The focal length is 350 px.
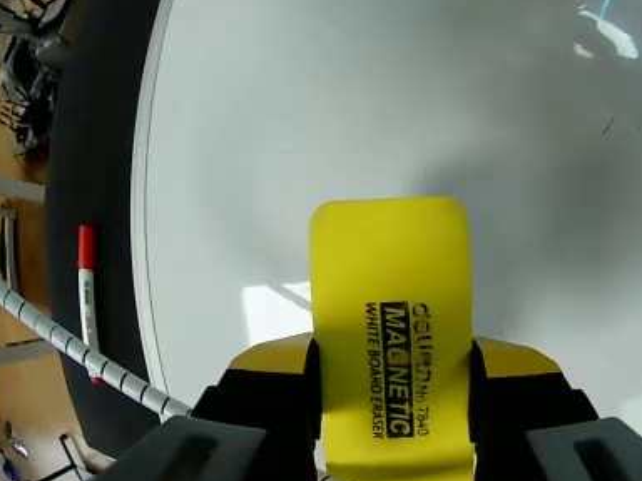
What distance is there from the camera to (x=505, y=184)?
180 mm

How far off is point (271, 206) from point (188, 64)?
0.455 ft

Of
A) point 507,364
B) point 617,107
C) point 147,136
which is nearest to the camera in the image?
point 507,364

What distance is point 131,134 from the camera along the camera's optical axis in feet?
0.849

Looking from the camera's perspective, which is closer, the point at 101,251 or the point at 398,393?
the point at 398,393

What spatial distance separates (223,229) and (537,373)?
199 millimetres

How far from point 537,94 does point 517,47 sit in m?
0.036

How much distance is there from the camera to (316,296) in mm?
102

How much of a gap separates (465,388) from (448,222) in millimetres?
50

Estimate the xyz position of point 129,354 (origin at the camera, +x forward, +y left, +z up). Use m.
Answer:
(0.262, 0.169, -0.102)

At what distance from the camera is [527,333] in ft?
0.582

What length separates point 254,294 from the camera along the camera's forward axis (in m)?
0.222

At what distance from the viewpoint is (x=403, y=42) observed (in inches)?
7.67

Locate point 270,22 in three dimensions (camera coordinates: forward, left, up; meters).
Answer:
(0.221, 0.045, 0.155)

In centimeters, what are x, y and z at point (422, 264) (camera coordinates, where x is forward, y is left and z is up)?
(9.7, -2.8, -0.7)

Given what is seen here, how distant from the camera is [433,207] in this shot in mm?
98

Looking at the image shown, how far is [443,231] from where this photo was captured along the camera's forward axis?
0.097 metres

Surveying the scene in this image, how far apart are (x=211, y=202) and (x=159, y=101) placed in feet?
0.333

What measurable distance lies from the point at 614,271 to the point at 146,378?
35.3 centimetres

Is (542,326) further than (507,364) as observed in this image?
Yes

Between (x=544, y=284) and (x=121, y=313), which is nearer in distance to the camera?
(x=544, y=284)

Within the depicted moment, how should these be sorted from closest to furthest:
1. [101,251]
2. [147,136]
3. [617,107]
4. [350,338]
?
1. [350,338]
2. [617,107]
3. [147,136]
4. [101,251]

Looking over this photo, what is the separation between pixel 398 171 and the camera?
0.645 ft
